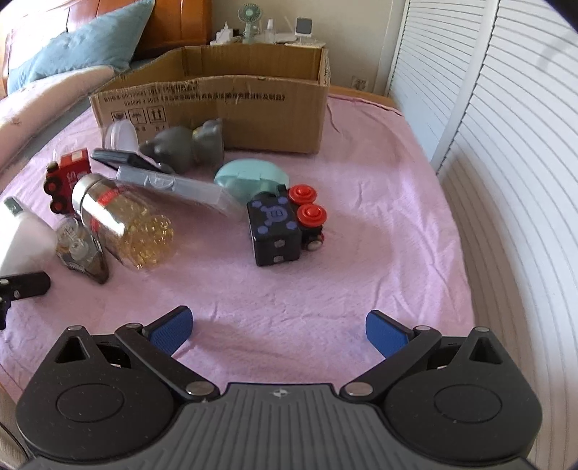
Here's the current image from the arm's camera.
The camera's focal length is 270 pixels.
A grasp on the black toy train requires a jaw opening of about 0.048 meters.
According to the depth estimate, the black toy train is 0.163 meters from the camera.
